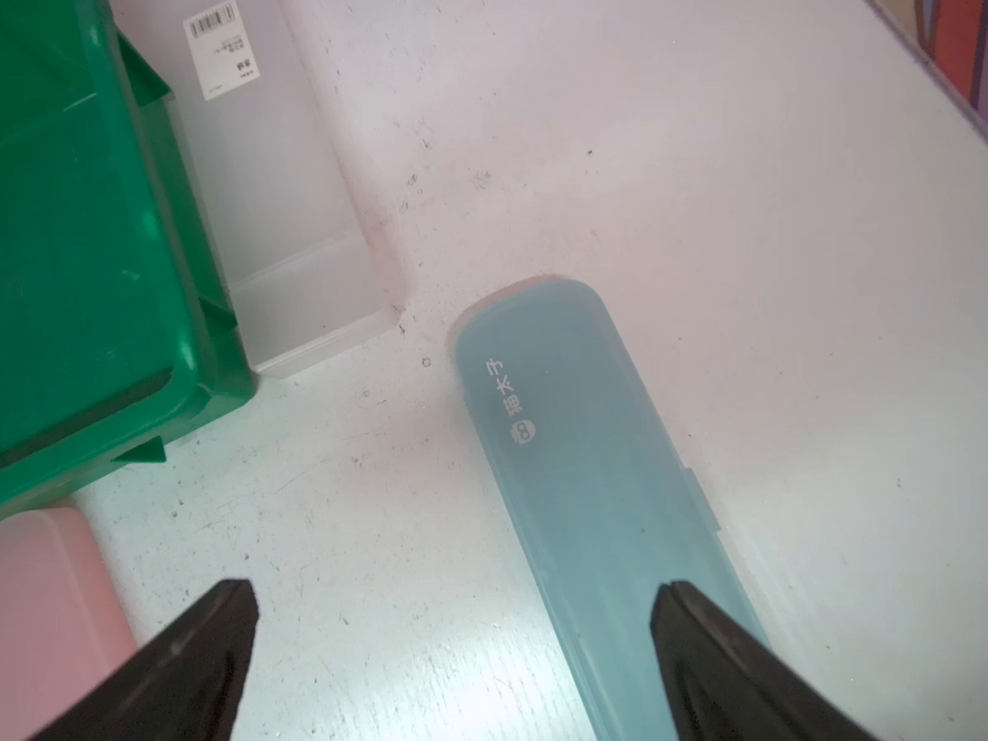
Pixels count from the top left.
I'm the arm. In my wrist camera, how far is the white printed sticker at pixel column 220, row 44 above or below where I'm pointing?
5.5 inches up
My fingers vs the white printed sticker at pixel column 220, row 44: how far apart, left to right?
5.9 inches to the left
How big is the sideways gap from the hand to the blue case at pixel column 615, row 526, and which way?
2.5 inches to the right
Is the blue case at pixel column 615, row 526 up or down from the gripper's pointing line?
down
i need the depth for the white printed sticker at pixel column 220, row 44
9.8 inches
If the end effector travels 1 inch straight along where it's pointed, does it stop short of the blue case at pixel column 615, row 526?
yes
